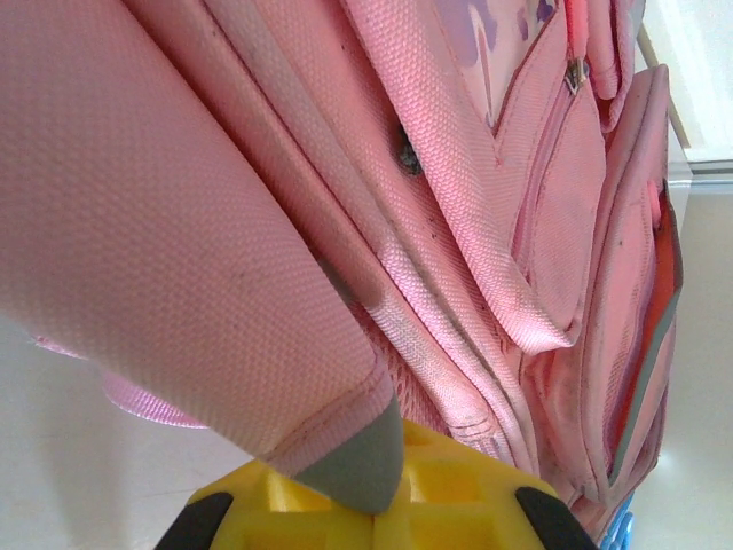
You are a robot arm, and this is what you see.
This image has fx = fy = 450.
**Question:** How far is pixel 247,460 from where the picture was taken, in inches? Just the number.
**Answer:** 7.2

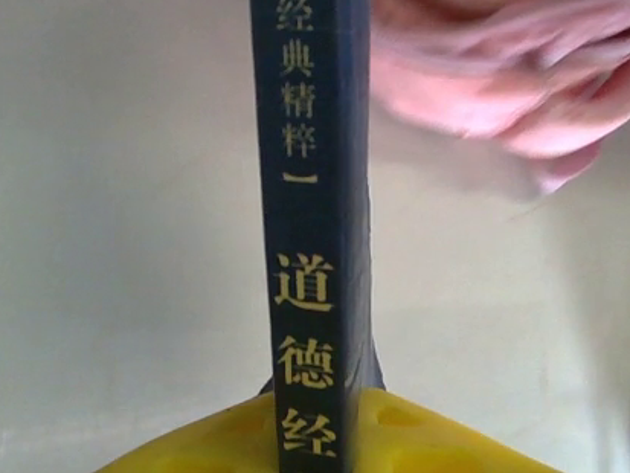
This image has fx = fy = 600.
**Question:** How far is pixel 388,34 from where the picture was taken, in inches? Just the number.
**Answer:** 8.5

